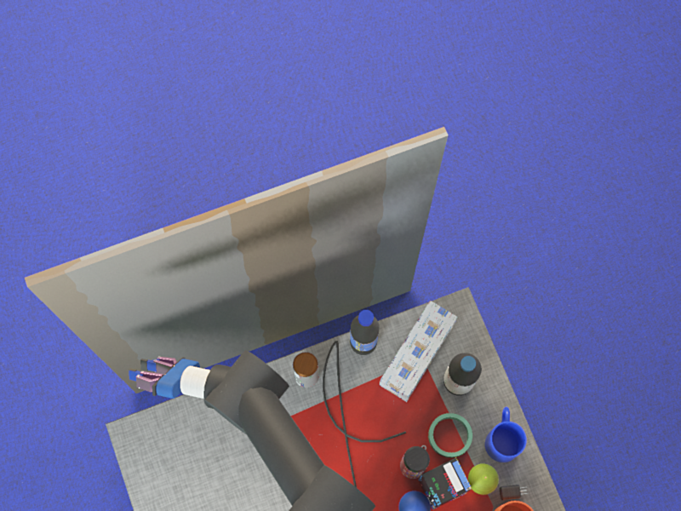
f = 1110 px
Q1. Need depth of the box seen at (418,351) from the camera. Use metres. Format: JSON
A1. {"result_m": 2.38}

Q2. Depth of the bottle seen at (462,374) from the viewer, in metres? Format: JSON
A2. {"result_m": 2.27}

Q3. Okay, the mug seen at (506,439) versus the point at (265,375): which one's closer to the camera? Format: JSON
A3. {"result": "point at (265,375)"}

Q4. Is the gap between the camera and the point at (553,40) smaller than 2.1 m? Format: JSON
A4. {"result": false}

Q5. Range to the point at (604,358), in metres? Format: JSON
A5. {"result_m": 3.30}

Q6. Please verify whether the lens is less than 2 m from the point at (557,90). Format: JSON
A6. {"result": false}

